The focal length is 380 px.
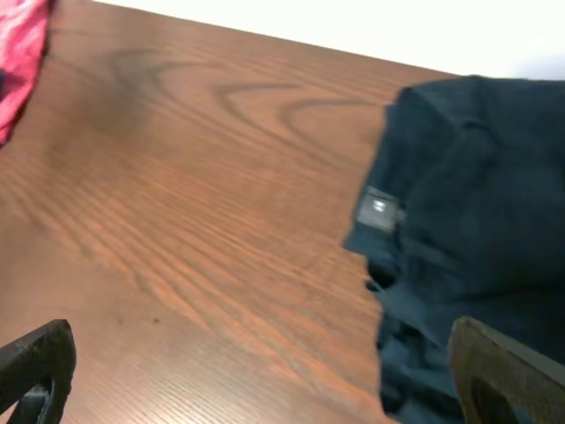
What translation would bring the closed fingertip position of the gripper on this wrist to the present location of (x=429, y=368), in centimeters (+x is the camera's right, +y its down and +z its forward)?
(11.1, 7.7, 18.4)

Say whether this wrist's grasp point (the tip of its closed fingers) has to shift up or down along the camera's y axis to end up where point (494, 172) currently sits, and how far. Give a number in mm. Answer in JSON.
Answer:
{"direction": "up", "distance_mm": 65}

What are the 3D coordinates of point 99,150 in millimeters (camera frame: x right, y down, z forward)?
(-234, -79, 472)

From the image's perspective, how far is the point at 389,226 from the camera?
31.1 centimetres

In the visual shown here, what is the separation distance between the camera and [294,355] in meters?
0.332

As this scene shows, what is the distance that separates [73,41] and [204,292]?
1.564 feet

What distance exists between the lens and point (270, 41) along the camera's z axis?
1.621 ft

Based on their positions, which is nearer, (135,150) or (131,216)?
(131,216)

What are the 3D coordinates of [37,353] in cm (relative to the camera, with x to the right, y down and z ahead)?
(-5.2, 3.0, 7.8)

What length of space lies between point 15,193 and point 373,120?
1.475 ft

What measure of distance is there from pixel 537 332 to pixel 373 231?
124mm

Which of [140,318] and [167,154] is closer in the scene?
[140,318]

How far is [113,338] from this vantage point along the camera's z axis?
0.365 metres

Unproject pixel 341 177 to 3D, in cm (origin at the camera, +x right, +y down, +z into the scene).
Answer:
(6.0, -3.6, 39.6)

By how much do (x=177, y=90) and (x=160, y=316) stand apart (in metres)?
0.289

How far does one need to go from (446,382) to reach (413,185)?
5.95 inches

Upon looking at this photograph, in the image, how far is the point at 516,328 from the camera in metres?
0.262

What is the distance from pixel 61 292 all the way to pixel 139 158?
175 millimetres

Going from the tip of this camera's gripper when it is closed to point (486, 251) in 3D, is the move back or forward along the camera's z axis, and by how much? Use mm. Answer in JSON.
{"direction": "forward", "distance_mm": 189}

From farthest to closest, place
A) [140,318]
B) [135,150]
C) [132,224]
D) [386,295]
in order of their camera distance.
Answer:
[135,150] > [132,224] > [140,318] > [386,295]

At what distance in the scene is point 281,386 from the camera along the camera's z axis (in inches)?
12.73

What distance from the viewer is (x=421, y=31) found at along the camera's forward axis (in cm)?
39.4

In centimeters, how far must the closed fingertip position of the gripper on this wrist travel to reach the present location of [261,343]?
26.0

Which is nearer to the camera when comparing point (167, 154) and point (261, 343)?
point (261, 343)

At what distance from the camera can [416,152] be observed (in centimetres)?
33.7

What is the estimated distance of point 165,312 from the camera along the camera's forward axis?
14.46 inches

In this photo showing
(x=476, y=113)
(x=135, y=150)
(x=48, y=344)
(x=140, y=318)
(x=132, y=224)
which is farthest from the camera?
(x=135, y=150)
